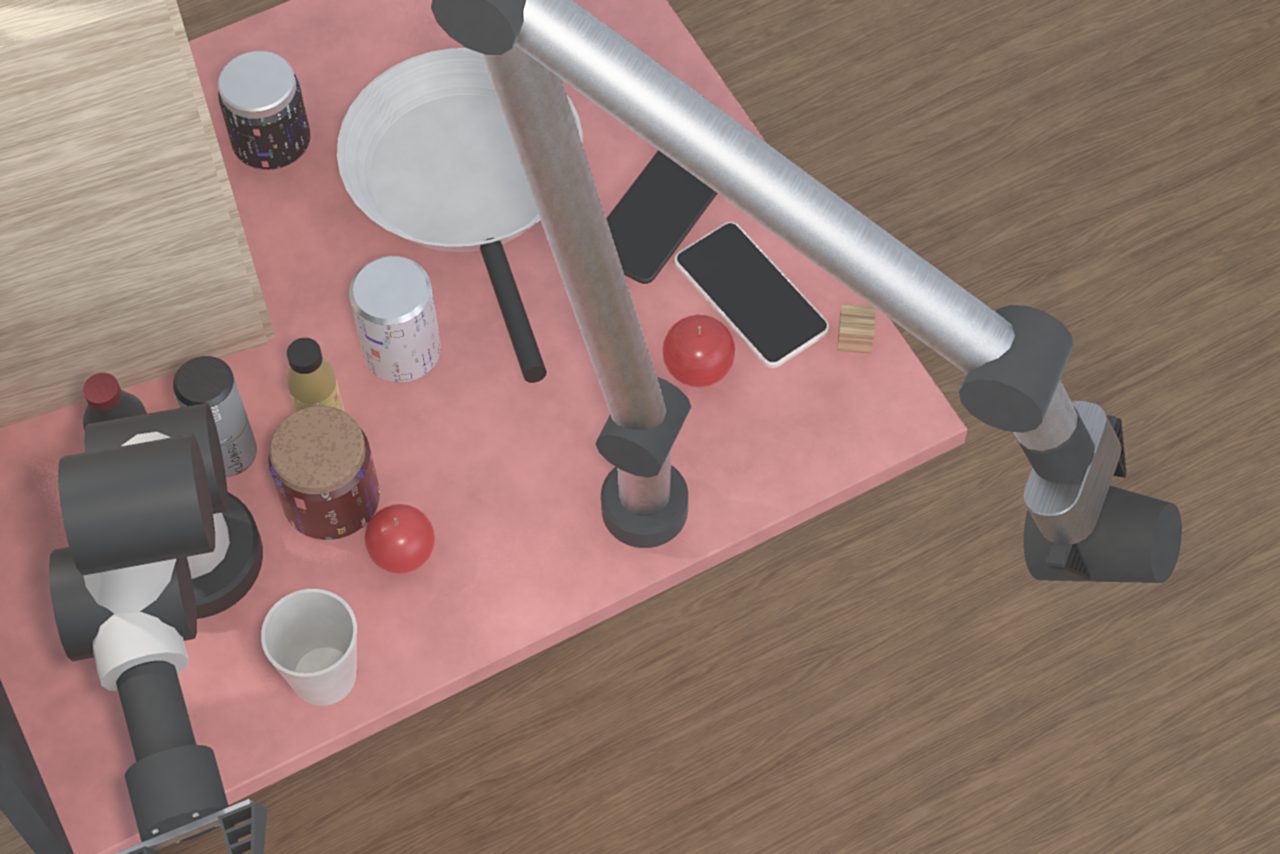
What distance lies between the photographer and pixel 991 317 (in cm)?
147.7

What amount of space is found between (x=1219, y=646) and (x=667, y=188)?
1.207m

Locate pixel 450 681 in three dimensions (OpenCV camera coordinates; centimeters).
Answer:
(-16.5, 22.2, 189.8)

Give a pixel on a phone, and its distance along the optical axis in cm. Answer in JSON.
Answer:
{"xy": [751, 294], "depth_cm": 208.0}

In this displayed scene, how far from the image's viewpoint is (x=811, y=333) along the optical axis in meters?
2.059

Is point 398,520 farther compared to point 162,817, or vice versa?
point 398,520

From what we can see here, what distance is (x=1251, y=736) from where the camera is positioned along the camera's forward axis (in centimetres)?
286.1

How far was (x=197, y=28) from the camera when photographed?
3.459 metres

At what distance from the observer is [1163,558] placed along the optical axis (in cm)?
163.8

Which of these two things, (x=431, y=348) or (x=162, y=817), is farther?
(x=431, y=348)

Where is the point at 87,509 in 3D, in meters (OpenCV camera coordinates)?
(-0.408, 0.061, 1.609)

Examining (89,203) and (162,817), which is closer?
(162,817)

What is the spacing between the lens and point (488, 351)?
6.763 ft

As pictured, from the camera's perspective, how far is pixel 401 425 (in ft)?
6.636

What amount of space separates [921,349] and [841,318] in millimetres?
1140

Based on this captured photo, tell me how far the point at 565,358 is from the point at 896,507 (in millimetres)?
1078

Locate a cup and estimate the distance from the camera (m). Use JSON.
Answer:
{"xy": [313, 644], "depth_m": 1.902}

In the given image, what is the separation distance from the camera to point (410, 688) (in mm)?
1894

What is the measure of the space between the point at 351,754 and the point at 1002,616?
891 millimetres
